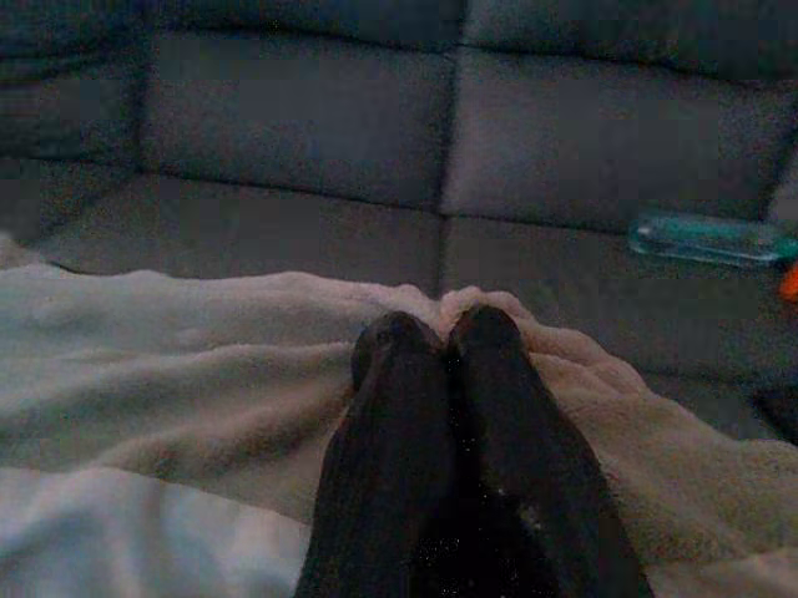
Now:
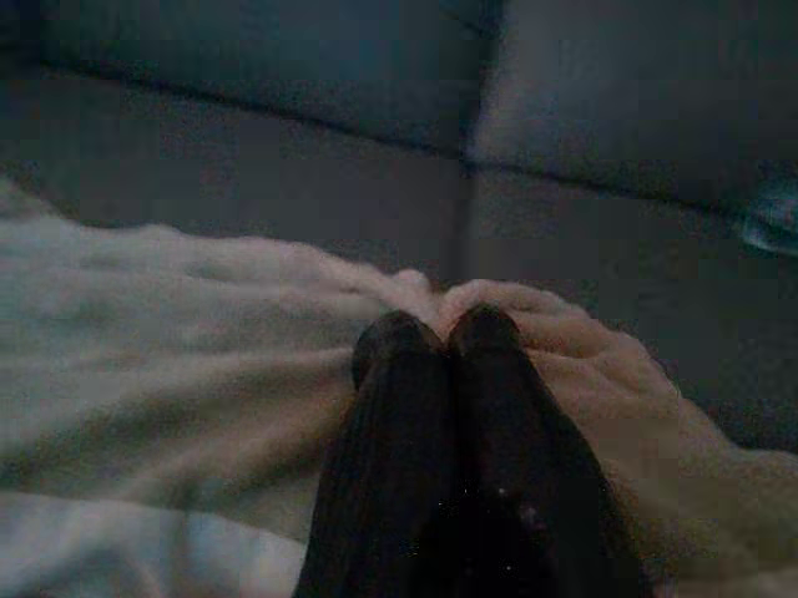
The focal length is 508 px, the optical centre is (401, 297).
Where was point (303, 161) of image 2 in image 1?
[332, 223]
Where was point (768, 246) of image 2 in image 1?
[645, 251]
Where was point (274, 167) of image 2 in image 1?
[315, 228]
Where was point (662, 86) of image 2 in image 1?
[563, 155]
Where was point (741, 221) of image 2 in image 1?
[627, 237]
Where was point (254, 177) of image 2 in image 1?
[304, 236]
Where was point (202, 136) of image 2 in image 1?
[263, 212]
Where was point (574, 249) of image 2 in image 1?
[516, 264]
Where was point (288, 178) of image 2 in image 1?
[325, 235]
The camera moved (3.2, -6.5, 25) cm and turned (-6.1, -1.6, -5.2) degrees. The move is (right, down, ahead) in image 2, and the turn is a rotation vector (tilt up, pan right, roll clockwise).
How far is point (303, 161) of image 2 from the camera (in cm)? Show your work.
In image 1: (332, 223)
Lens distortion: small
Corrected for the turn = (332, 223) rotated by (6.1, 1.6, 5.2) degrees = (355, 162)
Parallax in x = 355 - 303 = 52 px
Pixels from centre = 355 - 401 = -46 px
Depth = (focal length × move right - pixels from centre × move ahead) / parallax = (508 × 3.2 - (-46) × 25) / 52 = (1625.6 - (-1150)) / 52 = 2775.6 / 52 = 53.4 cm
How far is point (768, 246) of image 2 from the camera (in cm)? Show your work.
In image 1: (645, 251)
Lens distortion: small
Corrected for the turn = (645, 251) rotated by (6.1, 1.6, 5.2) degrees = (672, 219)
Parallax in x = 672 - 768 = -96 px
Pixels from centre = 672 - 401 = 271 px
Depth = (focal length × move right - pixels from centre × move ahead) / parallax = (508 × 3.2 - 271 × 25) / (-96) = (1625.6 - 6775) / (-96) = -5149.4 / (-96) = 53.6 cm
